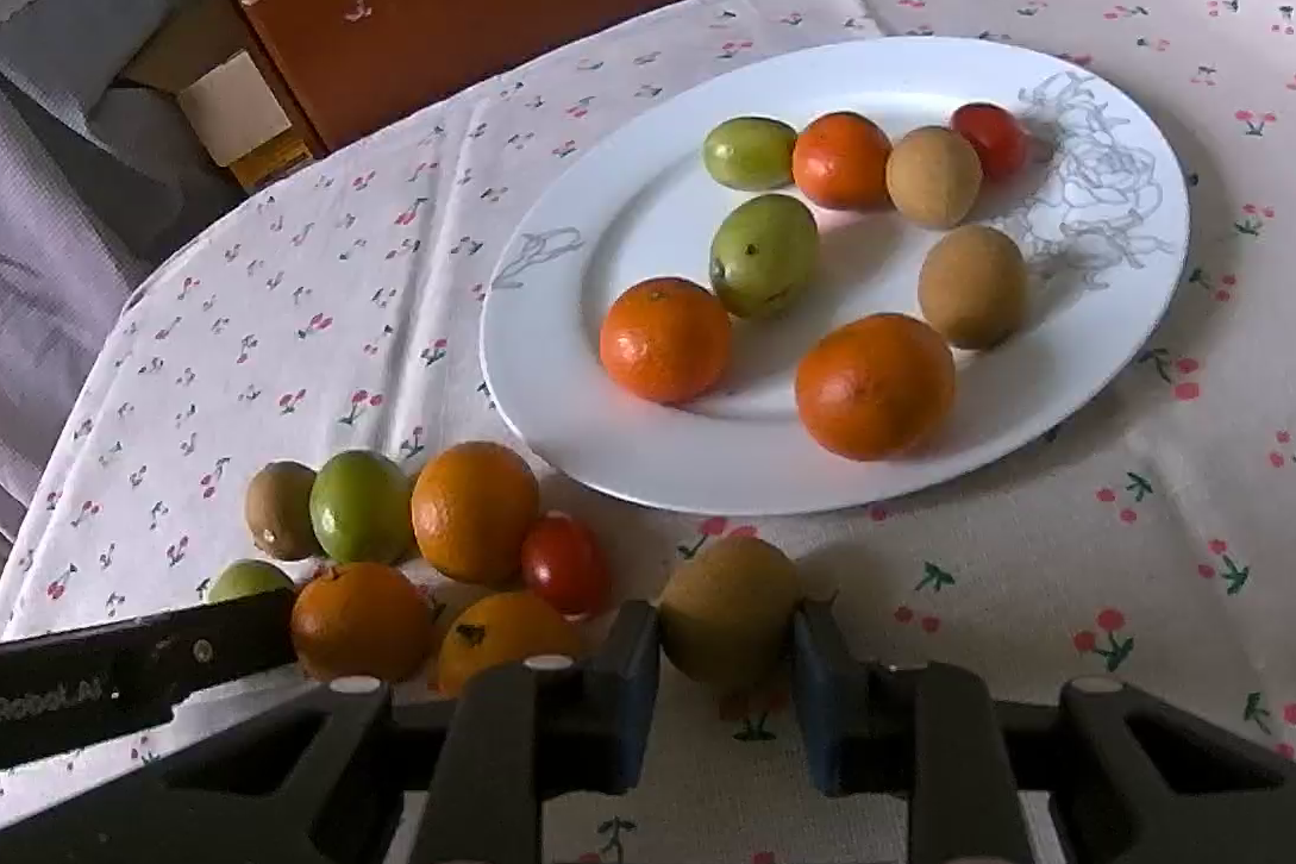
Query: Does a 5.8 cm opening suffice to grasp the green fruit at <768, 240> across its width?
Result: yes
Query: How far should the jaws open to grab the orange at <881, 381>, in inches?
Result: 1.3 in
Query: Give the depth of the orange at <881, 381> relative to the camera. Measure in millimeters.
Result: 167 mm
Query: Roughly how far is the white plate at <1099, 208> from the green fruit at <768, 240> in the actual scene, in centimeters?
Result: 8.8 cm
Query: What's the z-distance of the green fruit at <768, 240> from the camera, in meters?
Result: 0.221 m
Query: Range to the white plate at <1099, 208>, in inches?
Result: 8.4 in
